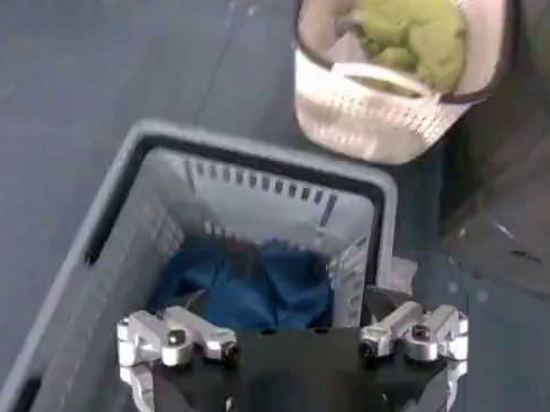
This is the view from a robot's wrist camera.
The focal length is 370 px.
Input: I'd like the distance from the camera to the grey slatted plastic crate at <239, 234>. (in inches) Round it.
Output: 22 inches
Input: Point <167, 168> closer than 25 inches to the lens? Yes or no?
Output: yes
Input: Tell me the distance from the viewpoint to point <111, 105>. (in inches) Round it.
Output: 29 inches
Input: How long would a straight line from point <64, 111> to the grey slatted plastic crate at <239, 234> be? (in inches) Round it.
Output: 18 inches
Input: Estimate the distance between the camera and point <83, 72>. (in inches) Round it.
Output: 30 inches
Input: How far is point <155, 84> beyond point <535, 284> as seen from the camera? (in inches) Round it.
Output: 8 inches
Input: Which is farther from the spot the photo was taken from, point <84, 293> or point <64, 111>?
Output: point <64, 111>
